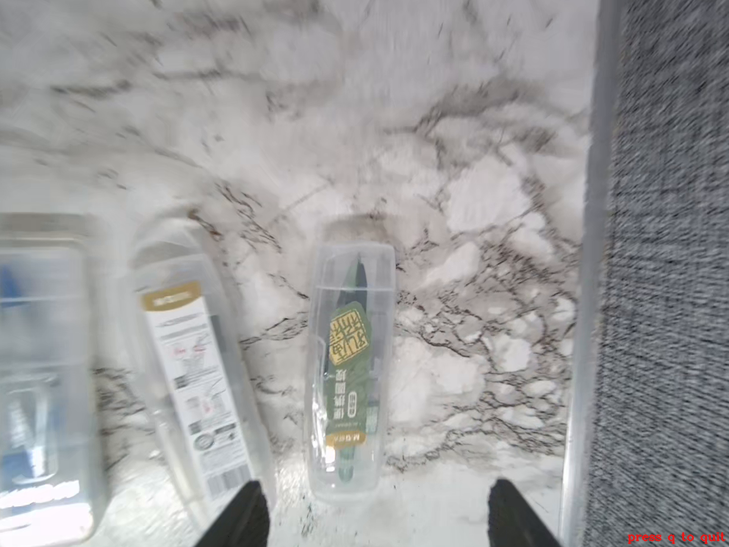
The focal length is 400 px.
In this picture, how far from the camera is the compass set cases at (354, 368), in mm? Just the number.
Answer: 217
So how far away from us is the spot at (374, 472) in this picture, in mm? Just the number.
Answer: 227
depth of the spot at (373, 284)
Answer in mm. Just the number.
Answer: 216
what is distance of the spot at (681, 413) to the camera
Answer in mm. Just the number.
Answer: 249
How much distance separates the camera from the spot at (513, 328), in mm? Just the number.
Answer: 244
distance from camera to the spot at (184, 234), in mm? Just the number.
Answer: 188
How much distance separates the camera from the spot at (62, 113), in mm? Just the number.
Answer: 171
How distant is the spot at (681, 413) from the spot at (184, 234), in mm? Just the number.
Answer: 313
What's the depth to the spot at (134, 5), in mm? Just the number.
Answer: 174
